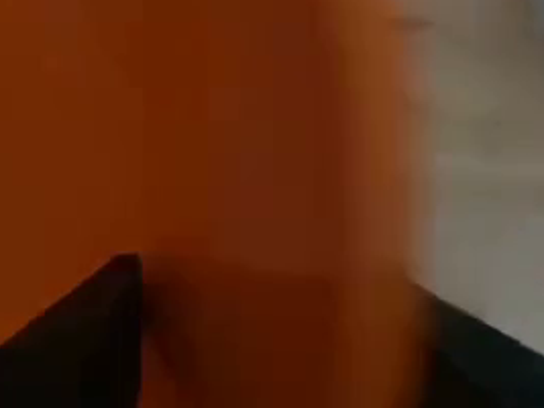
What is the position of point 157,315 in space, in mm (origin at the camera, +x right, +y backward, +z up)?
(-17, -99, -17)

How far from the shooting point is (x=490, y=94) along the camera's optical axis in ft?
0.588

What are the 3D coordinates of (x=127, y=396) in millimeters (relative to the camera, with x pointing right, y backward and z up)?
(-19, -88, -26)

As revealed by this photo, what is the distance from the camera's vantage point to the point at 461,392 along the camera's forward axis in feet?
0.242

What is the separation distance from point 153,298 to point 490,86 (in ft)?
0.385

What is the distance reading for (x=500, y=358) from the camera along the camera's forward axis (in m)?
0.075

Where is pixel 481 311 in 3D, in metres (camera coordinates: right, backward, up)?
(0.054, -0.184, -0.028)

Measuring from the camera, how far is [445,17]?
0.572 ft

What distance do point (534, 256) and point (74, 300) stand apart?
0.140 m

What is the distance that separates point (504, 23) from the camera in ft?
0.588

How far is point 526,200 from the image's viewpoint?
185 mm

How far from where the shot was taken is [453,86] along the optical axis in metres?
0.176

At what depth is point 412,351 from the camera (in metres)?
0.082

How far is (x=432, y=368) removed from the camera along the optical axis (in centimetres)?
7.9
